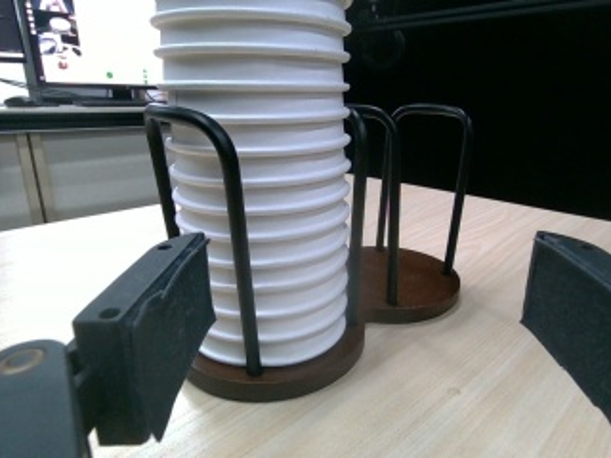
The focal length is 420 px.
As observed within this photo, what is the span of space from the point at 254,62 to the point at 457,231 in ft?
0.634

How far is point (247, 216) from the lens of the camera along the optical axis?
17.5 cm

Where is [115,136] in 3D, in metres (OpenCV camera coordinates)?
(-0.645, -0.316, 1.442)

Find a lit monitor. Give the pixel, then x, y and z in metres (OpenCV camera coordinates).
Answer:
(88, 44), at (-0.797, -0.680, 1.562)

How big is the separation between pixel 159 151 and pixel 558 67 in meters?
1.106

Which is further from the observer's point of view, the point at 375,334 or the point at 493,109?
the point at 493,109

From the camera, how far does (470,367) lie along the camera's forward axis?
21.5 centimetres

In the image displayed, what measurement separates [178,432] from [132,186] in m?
1.474

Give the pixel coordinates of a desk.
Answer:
(27, 113)

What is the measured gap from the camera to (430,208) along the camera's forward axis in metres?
0.518

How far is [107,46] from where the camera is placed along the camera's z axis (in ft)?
5.239

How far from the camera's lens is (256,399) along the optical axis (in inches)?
7.58

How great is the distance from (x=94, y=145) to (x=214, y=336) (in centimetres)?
141.0

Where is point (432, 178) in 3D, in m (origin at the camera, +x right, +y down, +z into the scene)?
(0.404, -0.160, 1.294)

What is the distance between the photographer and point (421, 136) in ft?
4.276

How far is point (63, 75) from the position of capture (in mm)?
1551

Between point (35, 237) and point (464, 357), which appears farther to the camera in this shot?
point (35, 237)

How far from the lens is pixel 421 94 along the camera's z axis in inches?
54.61

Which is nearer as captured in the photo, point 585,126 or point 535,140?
point 585,126
